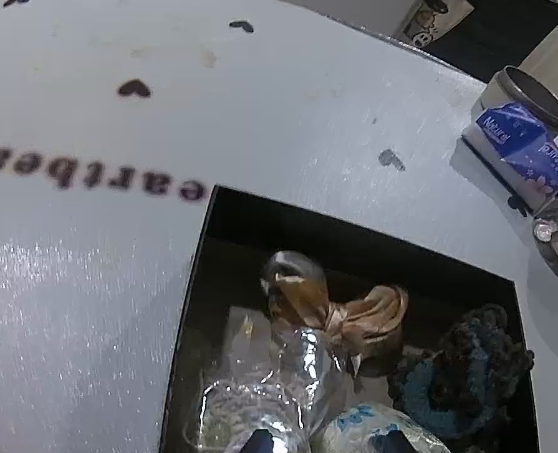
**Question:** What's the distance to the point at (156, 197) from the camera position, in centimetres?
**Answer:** 30.7 centimetres

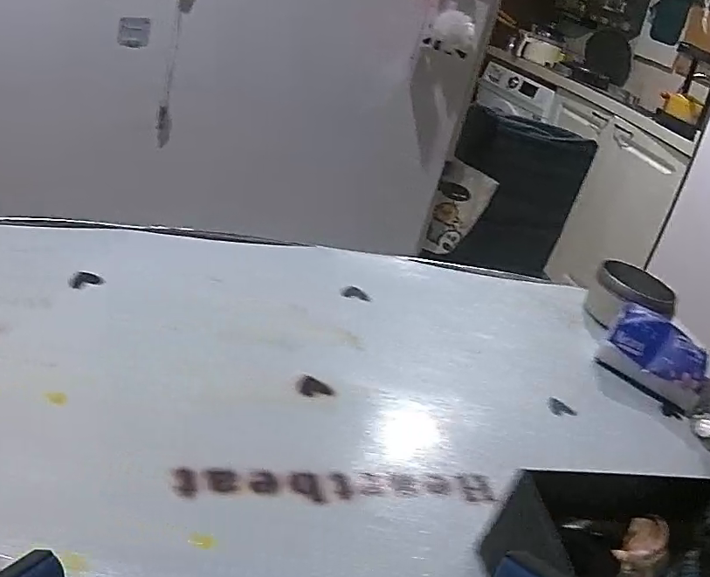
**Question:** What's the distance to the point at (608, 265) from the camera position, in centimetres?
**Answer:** 77.1 centimetres

